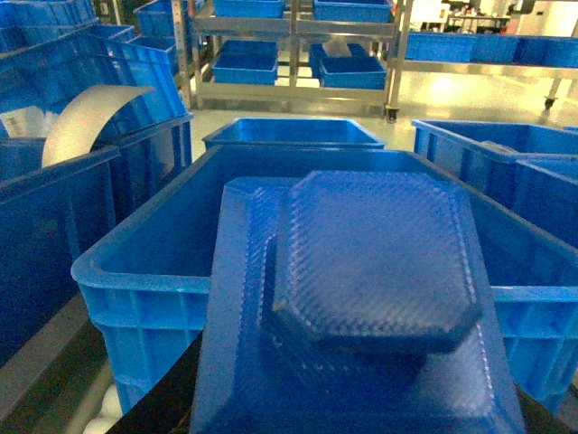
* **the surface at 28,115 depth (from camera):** 59 cm
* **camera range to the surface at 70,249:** 45 cm
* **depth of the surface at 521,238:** 29 cm
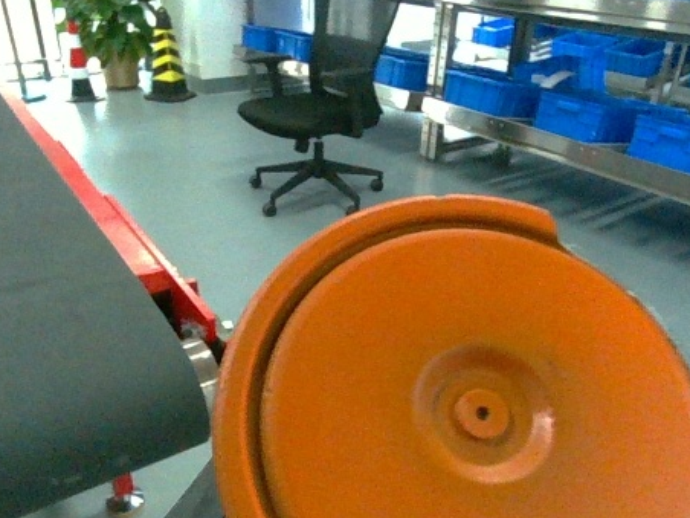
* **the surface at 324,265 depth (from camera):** 7 cm
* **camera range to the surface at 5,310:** 52 cm
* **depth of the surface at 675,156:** 238 cm
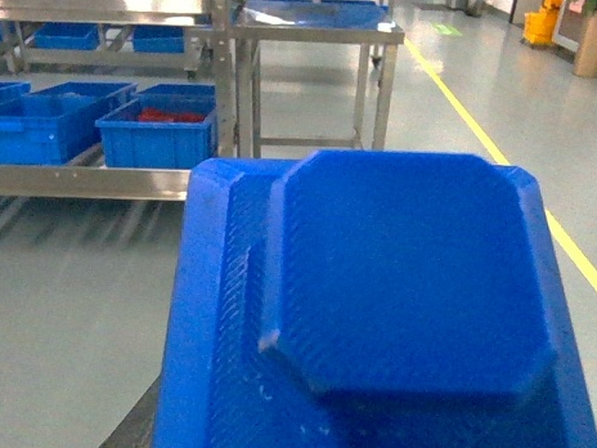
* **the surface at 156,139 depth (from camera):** 166 cm
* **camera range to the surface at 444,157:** 7 cm
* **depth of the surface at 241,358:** 7 cm
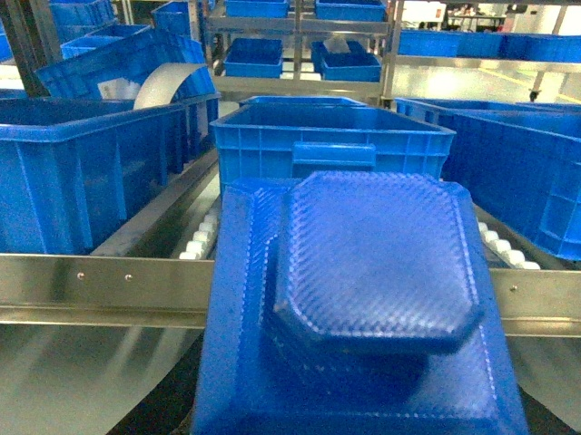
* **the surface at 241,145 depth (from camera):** 46 cm
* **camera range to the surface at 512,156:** 60 cm
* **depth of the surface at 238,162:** 47 cm
